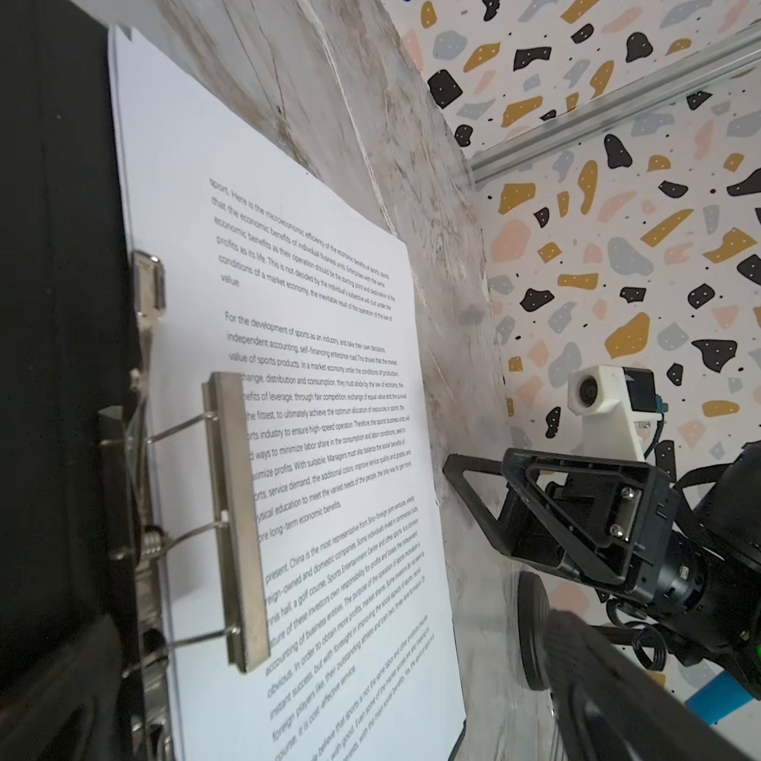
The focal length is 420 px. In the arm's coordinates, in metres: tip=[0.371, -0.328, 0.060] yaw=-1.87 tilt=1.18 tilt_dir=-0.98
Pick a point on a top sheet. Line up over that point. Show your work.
Top sheet: at (312, 368)
Where the gripper would land: (199, 629)
Error right in the picture ≈ 0.052 m
Error up in the picture ≈ 0.090 m
Picture right, in the arm's axes = (cos(yaw), sin(yaw)) = (cos(-1.87), sin(-1.87)) = (-0.295, -0.956)
Picture up, in the arm's axes = (-sin(yaw), cos(yaw)) = (0.956, -0.295)
Move = error right × picture right + error up × picture up = 0.052 × (-0.295, -0.956) + 0.090 × (0.956, -0.295) = (0.071, -0.076) m
Target = tip + move = (0.371, -0.328) + (0.071, -0.076) = (0.442, -0.404) m
Distance to move = √(0.071² + (-0.076)²) = 0.104 m
Lined up to begin with (within 0.02 m)? 0.104 ≥ 0.02, so no
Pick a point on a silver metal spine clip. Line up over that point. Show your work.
Silver metal spine clip: at (238, 520)
Where the gripper would land: (199, 629)
Error right in the picture ≈ -0.011 m (measured parallel to the ground, though from here the point appears right of the landing spot)
Error up in the picture ≈ 0.026 m
Picture right, in the arm's axes = (cos(yaw), sin(yaw)) = (cos(-1.87), sin(-1.87)) = (-0.295, -0.956)
Picture up, in the arm's axes = (-sin(yaw), cos(yaw)) = (0.956, -0.295)
Move = error right × picture right + error up × picture up = -0.011 × (-0.295, -0.956) + 0.026 × (0.956, -0.295) = (0.028, 0.003) m
Target = tip + move = (0.371, -0.328) + (0.028, 0.003) = (0.399, -0.325) m
Distance to move = √(0.028² + 0.003²) = 0.028 m
Lined up to begin with (within 0.02 m)? 0.028 ≥ 0.02, so no
